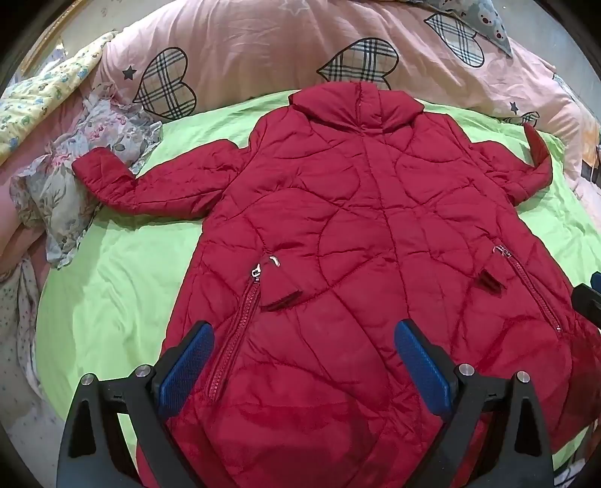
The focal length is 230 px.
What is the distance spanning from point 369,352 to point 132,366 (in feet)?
0.974

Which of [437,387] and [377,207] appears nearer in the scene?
[437,387]

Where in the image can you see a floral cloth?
(68, 180)

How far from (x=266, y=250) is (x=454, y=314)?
0.219 meters

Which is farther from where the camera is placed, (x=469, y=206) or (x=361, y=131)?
(x=361, y=131)

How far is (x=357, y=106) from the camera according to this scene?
1.222 ft

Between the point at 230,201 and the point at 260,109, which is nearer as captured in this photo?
the point at 230,201

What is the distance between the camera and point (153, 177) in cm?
38.9

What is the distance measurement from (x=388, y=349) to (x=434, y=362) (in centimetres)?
13.8

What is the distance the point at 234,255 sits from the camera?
0.852 ft

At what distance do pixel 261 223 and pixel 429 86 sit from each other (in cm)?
55.7

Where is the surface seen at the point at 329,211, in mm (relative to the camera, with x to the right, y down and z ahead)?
(33, -50, 285)

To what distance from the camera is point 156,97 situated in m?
0.423

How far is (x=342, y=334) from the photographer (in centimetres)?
20.4

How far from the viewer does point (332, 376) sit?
184mm

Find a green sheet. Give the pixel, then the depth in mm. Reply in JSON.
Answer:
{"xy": [105, 285], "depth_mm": 288}

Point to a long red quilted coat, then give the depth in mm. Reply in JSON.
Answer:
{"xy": [357, 225], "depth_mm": 272}

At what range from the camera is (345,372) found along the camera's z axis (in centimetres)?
18.6

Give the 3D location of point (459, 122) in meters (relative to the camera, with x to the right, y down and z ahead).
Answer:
(0.406, -0.334, 0.431)

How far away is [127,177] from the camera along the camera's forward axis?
1.236ft
